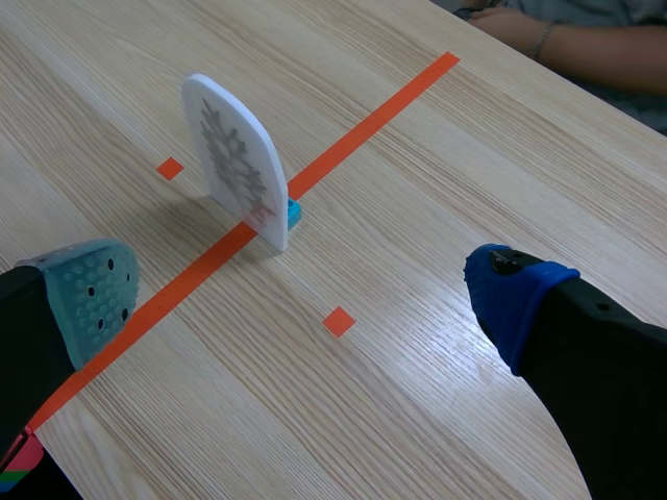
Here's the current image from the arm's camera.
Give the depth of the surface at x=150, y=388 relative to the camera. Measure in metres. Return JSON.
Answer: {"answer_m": 0.306}
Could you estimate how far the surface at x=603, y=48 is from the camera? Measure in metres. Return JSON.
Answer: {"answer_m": 0.549}
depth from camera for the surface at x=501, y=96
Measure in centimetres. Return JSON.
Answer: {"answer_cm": 45.2}
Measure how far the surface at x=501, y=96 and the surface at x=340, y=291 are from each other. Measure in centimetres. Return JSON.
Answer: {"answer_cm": 29.4}
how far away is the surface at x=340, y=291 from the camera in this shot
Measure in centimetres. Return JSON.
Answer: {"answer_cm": 34.6}
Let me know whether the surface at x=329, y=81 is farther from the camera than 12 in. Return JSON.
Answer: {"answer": true}
